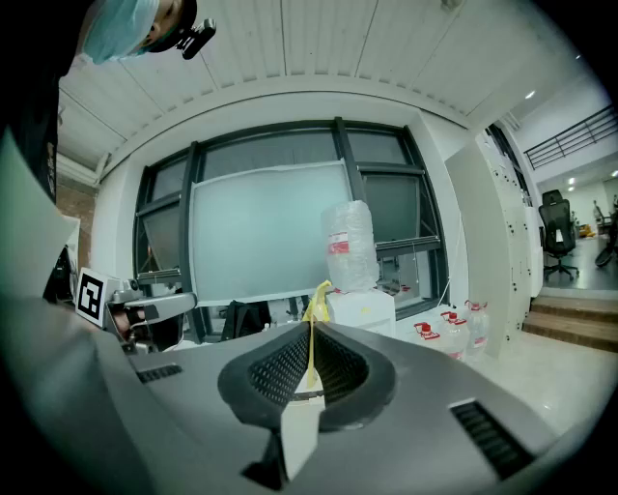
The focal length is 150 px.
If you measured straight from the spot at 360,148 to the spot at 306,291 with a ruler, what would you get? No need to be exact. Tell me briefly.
From the spot at 360,148 to the spot at 306,291 it is 182 centimetres.
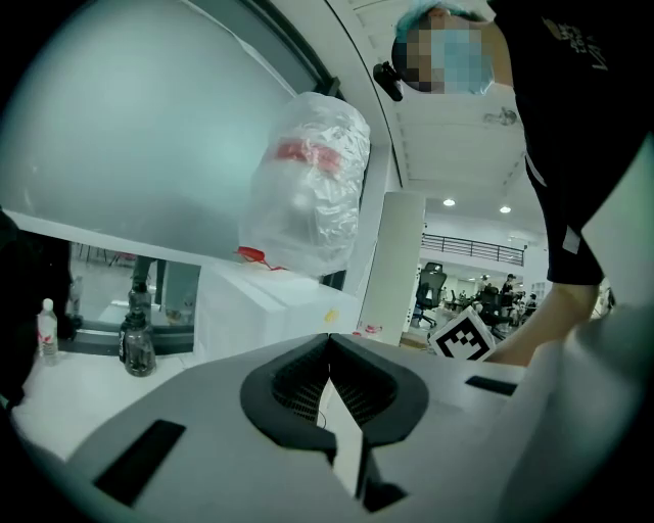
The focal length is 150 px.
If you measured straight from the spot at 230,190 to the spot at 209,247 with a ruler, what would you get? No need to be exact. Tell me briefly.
From the spot at 230,190 to the spot at 209,247 it is 31 centimetres.
